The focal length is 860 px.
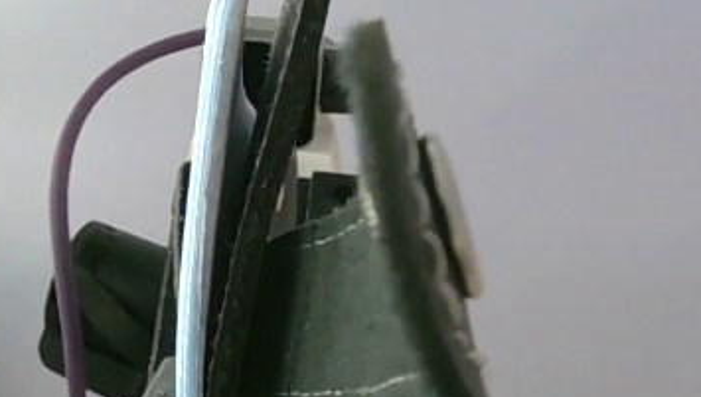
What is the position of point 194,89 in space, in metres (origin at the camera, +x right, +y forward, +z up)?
(-0.129, 0.695, 0.088)

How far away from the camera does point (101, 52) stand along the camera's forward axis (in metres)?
0.707

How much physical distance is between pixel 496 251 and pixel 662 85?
17.5cm

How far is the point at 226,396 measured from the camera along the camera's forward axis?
0.110 m

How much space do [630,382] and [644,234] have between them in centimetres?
11.4

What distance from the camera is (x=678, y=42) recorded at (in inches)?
27.11

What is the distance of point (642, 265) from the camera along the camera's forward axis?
68.2cm

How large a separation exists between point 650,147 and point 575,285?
119mm

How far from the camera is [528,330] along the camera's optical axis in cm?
68.4

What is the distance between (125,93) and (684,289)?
1.529 ft

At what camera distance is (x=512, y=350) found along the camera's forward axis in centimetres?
68.4

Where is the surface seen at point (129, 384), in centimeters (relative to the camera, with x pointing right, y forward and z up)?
(-9.6, 35.9, -8.1)

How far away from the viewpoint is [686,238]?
681mm

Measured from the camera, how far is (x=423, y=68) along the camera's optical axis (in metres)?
0.697

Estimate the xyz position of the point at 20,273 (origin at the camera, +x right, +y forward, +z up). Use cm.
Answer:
(-28.3, 70.1, -6.4)

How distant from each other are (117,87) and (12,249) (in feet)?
0.543

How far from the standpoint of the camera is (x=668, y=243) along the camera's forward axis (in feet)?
2.235

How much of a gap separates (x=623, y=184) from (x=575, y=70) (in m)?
0.095
